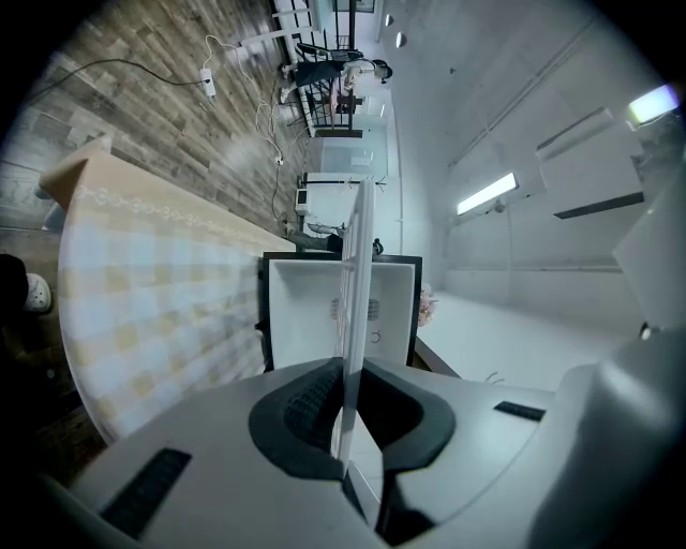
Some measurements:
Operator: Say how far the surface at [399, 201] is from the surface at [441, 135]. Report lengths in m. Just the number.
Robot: 2.39
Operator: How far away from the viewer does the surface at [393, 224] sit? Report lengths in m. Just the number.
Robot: 2.93
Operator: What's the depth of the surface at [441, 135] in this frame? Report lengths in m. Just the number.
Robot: 2.91
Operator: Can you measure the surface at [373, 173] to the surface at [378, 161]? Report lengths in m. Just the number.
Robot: 0.35
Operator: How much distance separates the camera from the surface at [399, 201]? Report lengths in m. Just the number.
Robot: 2.93
